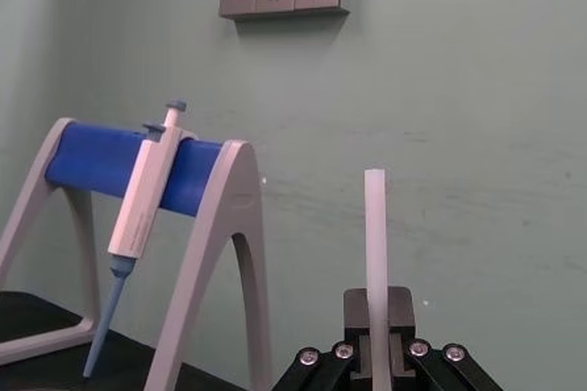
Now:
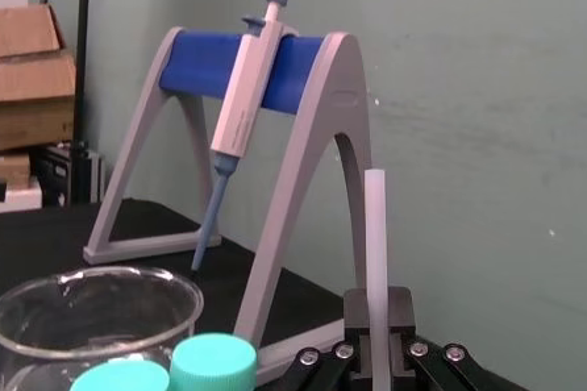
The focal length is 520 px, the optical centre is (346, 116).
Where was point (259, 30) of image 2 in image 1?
[159, 136]
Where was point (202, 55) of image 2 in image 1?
[95, 151]
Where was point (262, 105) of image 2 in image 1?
[160, 206]
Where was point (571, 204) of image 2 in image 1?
[441, 276]
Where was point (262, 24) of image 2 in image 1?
[162, 130]
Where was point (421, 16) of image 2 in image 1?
[306, 102]
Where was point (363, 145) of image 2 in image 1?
[258, 243]
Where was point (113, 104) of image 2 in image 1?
out of view
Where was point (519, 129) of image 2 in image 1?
[395, 208]
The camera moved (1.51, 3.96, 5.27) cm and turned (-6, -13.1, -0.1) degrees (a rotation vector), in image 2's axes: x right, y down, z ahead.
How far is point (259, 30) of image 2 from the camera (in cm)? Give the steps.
Same point in image 1: (159, 136)
Lens distortion: small
Corrected for the turn = (159, 136) rotated by (6, 13.1, 0.1) degrees = (285, 81)
Shift in y = 81 - 30 = 51 px
Pixels from centre = 81 - 116 = -35 px
Depth = (focal length * move down - pixels from centre * move ahead) / shift = (520 * 3.96 - (-35) * 5.27) / 51 = (2059.2 - (-184.45)) / 51 = 2243.65 / 51 = 44.0 cm
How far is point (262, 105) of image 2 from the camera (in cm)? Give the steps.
Same point in image 1: (160, 206)
Lens distortion: small
Corrected for the turn = (160, 206) rotated by (6, 13.1, 0.1) degrees = (287, 147)
Shift in y = 147 - 105 = 42 px
Pixels from centre = 147 - 116 = 31 px
Depth = (focal length * move down - pixels from centre * move ahead) / shift = (520 * 3.96 - 31 * 5.27) / 42 = (2059.2 - 163.37) / 42 = 1895.83 / 42 = 45.1 cm
